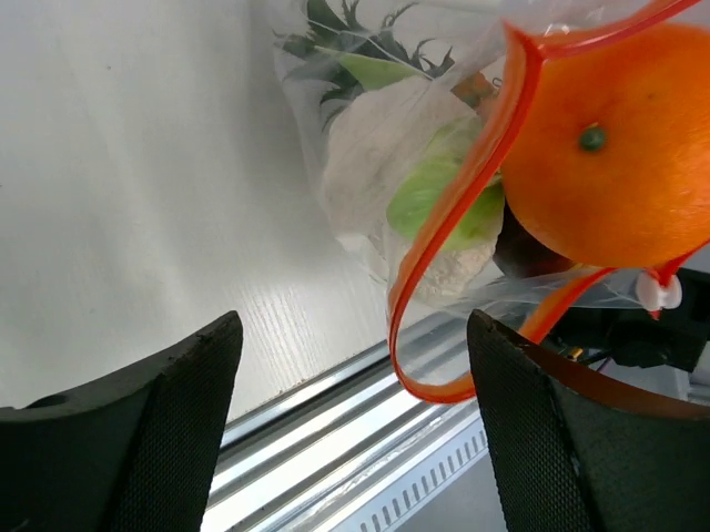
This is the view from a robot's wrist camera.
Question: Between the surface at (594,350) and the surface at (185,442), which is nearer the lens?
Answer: the surface at (185,442)

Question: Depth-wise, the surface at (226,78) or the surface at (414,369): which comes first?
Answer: the surface at (226,78)

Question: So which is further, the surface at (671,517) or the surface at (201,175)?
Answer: the surface at (201,175)

